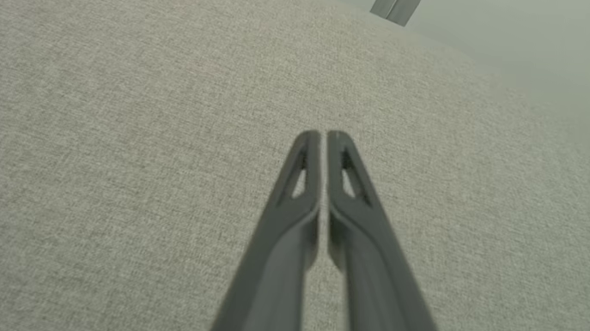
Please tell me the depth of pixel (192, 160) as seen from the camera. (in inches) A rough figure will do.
8

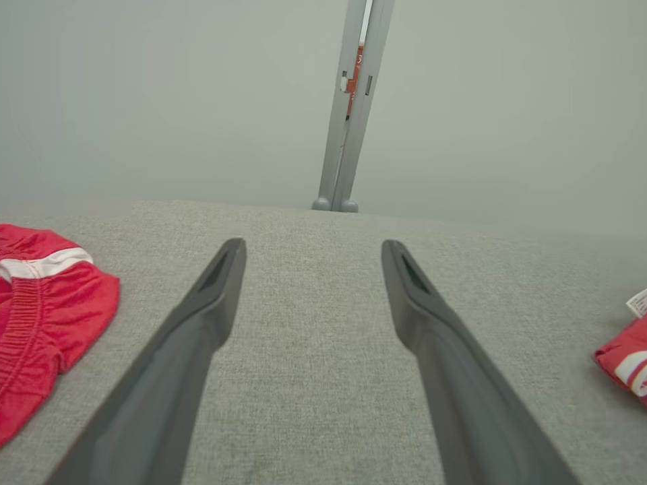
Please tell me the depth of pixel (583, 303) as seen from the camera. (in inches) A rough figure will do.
12

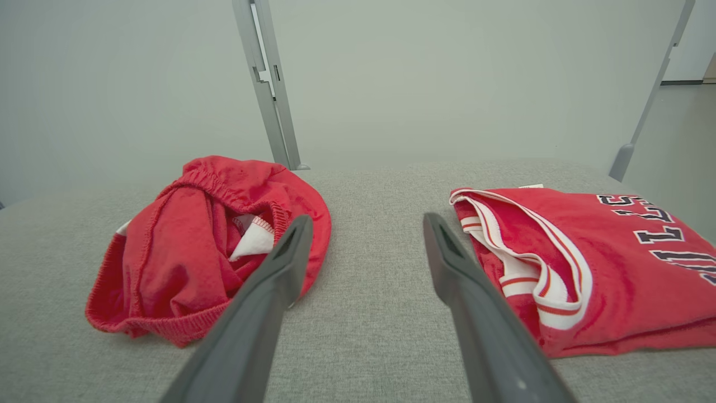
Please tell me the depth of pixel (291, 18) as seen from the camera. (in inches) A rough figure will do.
24

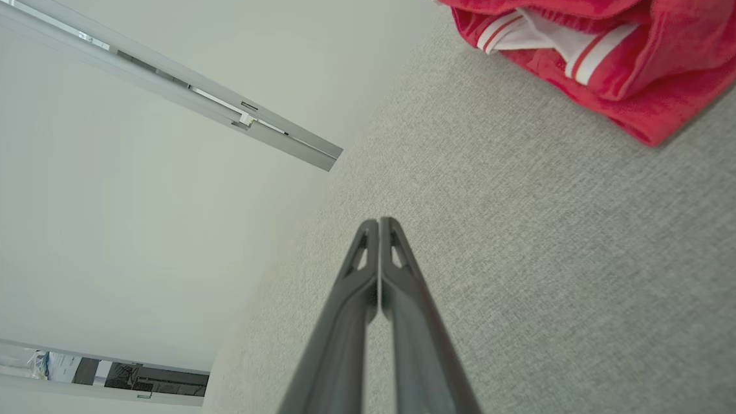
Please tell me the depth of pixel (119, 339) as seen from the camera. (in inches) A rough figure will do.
41

